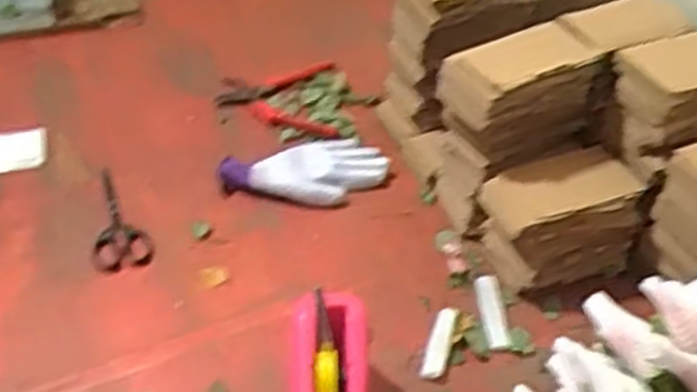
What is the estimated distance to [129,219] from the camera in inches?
39.93

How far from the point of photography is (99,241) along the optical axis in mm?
998

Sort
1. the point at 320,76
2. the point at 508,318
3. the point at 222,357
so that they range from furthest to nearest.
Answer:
the point at 320,76 > the point at 508,318 > the point at 222,357

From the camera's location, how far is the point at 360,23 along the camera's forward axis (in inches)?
53.43

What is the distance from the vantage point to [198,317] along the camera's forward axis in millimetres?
932

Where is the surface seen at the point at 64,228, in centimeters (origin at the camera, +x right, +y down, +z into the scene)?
(-32.5, 3.7, 101.7)

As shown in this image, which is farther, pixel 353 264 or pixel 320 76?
pixel 320 76

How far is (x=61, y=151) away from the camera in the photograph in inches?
42.83

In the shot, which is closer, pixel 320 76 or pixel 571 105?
pixel 571 105

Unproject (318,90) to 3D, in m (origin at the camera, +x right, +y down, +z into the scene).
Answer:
(-0.041, -0.143, 1.207)

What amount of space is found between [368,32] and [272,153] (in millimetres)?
317

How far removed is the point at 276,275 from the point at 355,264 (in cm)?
8.9

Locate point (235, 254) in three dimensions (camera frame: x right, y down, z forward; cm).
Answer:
(-12.7, 6.6, 100.3)

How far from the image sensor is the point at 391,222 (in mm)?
1053

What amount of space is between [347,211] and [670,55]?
16.09 inches

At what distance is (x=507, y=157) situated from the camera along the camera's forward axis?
995mm

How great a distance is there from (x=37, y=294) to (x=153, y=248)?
131mm

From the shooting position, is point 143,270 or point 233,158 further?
point 233,158

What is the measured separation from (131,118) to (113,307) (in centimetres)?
30.7

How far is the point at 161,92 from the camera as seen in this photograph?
3.974 feet

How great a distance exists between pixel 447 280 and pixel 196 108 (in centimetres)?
42.3

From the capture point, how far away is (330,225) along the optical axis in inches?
41.34

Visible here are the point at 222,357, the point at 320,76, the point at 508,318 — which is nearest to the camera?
the point at 222,357
